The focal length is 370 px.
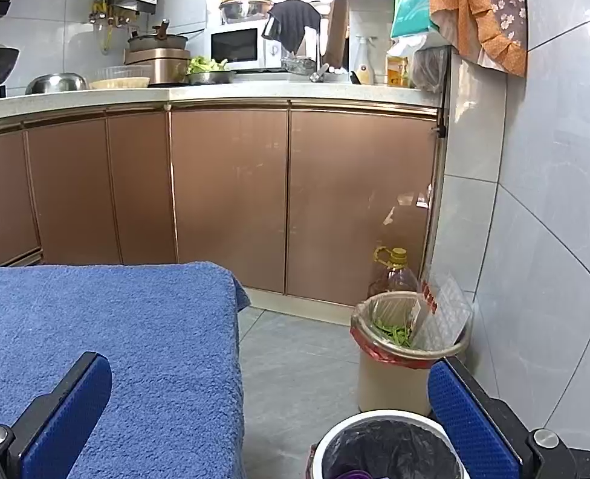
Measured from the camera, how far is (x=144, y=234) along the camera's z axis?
3.937 ft

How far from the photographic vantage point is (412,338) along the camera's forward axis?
88.4cm

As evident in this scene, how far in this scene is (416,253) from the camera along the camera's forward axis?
1.11 metres

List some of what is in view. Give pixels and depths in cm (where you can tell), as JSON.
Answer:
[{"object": "oil bottle", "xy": [392, 270], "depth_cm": 105.2}, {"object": "beige bin", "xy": [395, 369], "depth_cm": 76.0}, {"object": "blue towel", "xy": [117, 382]}]

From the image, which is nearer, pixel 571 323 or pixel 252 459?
pixel 571 323

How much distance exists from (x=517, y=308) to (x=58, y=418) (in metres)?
0.68

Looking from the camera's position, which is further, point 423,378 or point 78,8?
point 78,8

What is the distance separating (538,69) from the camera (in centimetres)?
50.8

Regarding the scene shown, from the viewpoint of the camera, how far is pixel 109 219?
102.7 centimetres

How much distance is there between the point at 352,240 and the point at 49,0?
1.57m

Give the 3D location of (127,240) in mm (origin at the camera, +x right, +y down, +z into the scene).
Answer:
(-539, 0, 1121)

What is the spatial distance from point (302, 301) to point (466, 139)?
2.550 feet

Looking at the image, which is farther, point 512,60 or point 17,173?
point 17,173

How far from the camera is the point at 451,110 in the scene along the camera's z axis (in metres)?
0.79

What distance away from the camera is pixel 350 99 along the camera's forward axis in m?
1.03

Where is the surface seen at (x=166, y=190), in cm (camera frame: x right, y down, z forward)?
(-46.2, -17.9, 128.8)

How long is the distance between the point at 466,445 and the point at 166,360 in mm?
377

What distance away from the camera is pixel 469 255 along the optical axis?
89.1 centimetres
